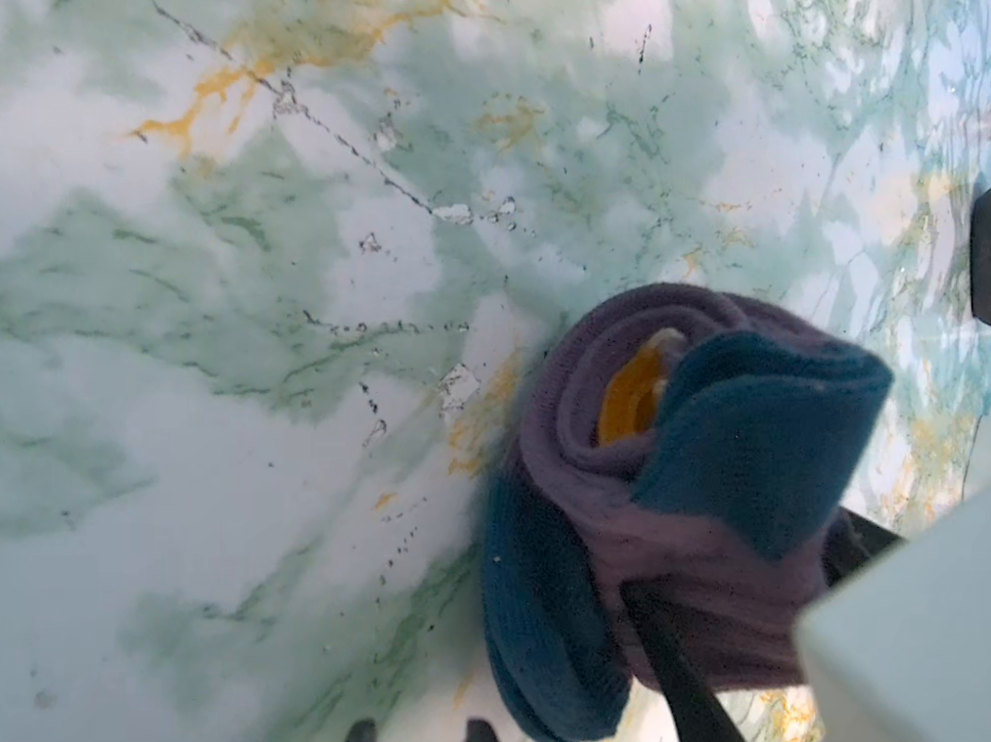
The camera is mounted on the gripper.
Point to the socks, then give the depth in cm. column 688, row 495, 12.1 cm
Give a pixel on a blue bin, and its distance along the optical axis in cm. Can't see any blue bin
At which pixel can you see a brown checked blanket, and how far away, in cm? Brown checked blanket not found
At which pixel can you see the marble table, and how far away, in cm? column 47, row 343, 9.3 cm
